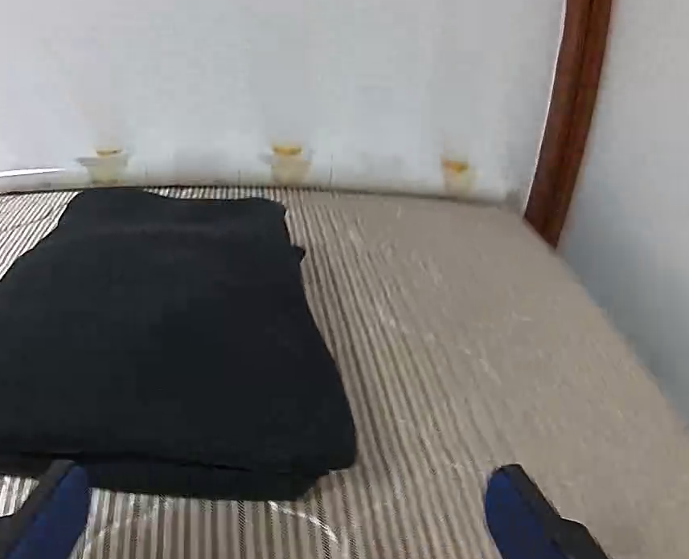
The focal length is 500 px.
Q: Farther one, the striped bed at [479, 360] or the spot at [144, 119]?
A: spot at [144, 119]
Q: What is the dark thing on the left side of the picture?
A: A folded black cloth or garment
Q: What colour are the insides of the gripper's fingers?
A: Dark blue
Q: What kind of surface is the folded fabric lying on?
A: A striped surface, like a mattress
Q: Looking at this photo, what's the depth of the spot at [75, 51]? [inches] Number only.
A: 21.2
